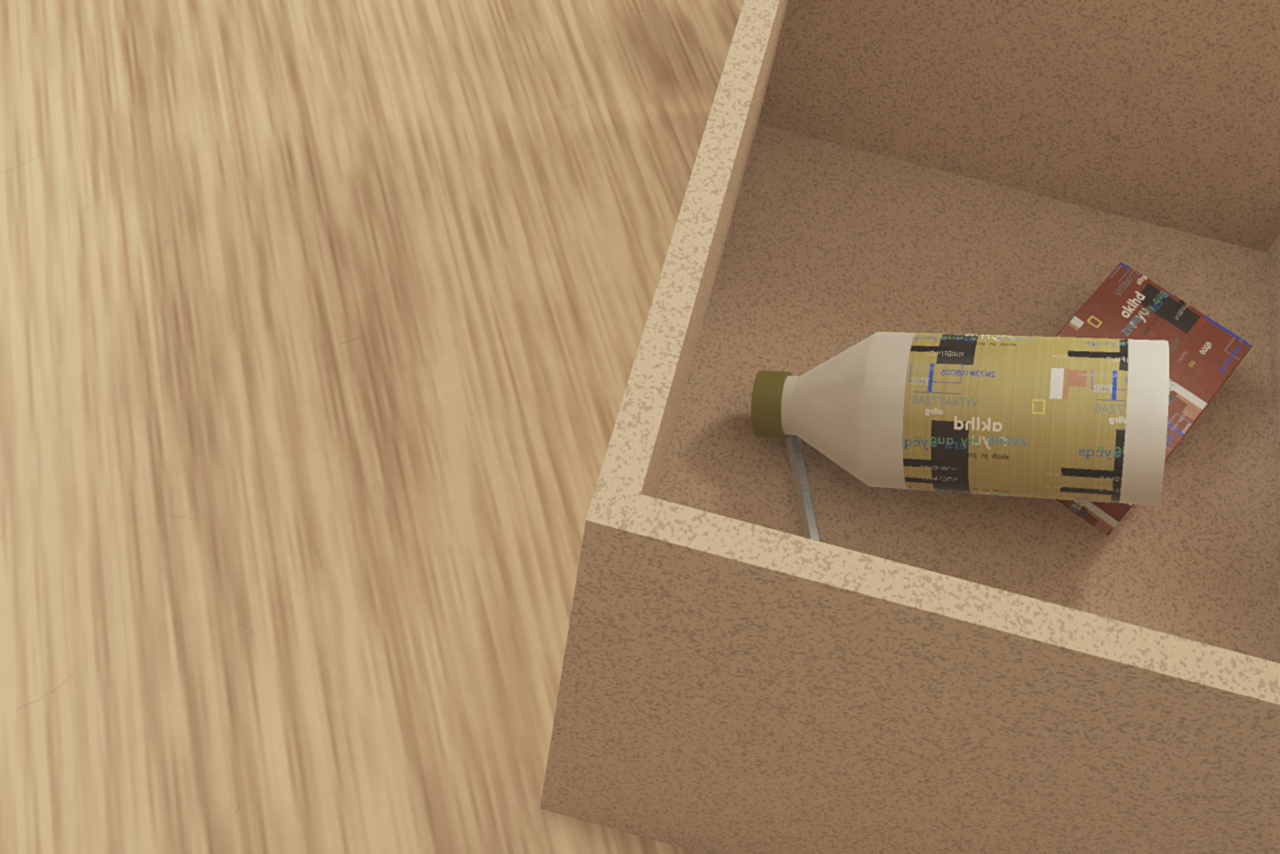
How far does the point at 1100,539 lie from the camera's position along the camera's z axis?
0.608m

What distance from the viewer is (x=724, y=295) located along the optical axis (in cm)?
66.2

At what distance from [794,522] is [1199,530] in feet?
0.615

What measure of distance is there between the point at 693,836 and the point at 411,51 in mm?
449

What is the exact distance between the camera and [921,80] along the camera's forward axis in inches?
26.89

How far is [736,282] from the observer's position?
0.667m

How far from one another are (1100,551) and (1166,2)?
25.1 cm

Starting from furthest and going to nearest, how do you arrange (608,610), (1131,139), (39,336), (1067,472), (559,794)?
(1131,139), (39,336), (1067,472), (559,794), (608,610)

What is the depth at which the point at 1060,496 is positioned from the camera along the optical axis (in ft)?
1.827

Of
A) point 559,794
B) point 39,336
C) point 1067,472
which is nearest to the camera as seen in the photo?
point 559,794

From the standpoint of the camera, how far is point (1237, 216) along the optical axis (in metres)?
0.705

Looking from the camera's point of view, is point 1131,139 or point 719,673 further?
point 1131,139

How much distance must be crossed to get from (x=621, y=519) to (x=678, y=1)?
52.4 centimetres

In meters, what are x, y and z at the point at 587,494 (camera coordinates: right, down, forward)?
(-0.023, 0.029, 0.594)

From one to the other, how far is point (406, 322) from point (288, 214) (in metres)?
0.088

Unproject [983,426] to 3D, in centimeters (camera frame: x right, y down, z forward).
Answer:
(13.7, 0.0, 54.4)

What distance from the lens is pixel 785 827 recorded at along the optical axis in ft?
1.543

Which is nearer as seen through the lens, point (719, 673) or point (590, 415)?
point (719, 673)

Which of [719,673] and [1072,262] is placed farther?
[1072,262]

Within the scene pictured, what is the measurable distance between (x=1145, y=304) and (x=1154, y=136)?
0.296ft

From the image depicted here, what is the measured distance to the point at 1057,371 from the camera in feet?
1.773

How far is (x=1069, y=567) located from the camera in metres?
0.598

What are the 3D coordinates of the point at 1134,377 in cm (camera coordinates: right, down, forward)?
(19.3, -1.9, 53.1)
